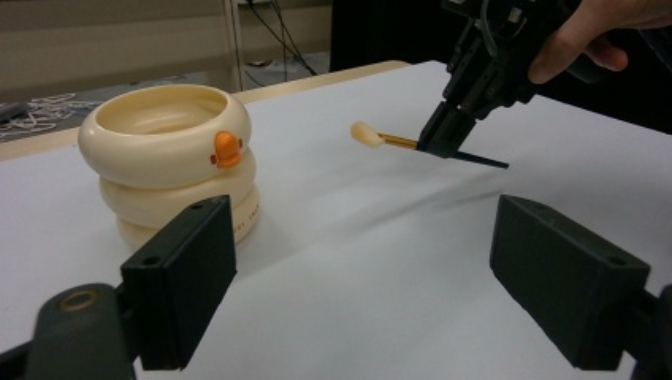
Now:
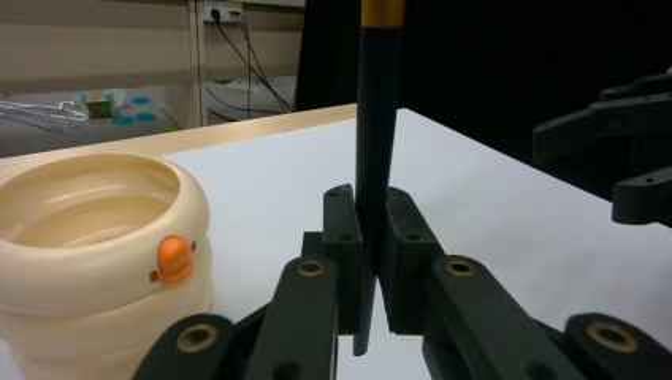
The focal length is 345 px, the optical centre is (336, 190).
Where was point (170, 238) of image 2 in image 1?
[222, 132]
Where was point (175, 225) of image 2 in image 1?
[225, 125]
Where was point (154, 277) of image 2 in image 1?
[213, 161]
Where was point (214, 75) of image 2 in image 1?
[251, 56]
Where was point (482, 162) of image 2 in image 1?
hidden
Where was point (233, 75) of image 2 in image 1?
[269, 55]
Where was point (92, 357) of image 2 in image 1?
hidden
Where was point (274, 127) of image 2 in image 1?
[307, 87]
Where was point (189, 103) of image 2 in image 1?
[230, 86]
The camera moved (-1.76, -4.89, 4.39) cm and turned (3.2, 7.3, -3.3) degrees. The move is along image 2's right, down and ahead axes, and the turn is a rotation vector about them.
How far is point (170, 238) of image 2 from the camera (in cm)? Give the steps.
In image 1: (222, 132)
Lens distortion: small
With the camera's turn undone = (222, 132) rotated by (-3.2, -7.3, 3.3) degrees = (175, 141)
Shift in y = 141 − 238 = -97 px
Pixels from centre = 141 − 190 = -49 px
Depth = (focal length × move down − pixels from centre × move ahead) / shift = (345 × (-4.89) − (-49) × 4.39) / (-97) = (-1687.05 − (-215.11)) / (-97) = -1471.94 / (-97) = 15.2 cm
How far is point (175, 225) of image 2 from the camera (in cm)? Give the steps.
In image 1: (225, 125)
Lens distortion: small
With the camera's turn undone = (225, 125) rotated by (-3.2, -7.3, 3.3) degrees = (179, 134)
Shift in y = 134 − 225 = -91 px
Pixels from centre = 134 − 190 = -56 px
Depth = (focal length × move down − pixels from centre × move ahead) / shift = (345 × (-4.89) − (-56) × 4.39) / (-91) = (-1687.05 − (-245.84)) / (-91) = -1441.21 / (-91) = 15.8 cm
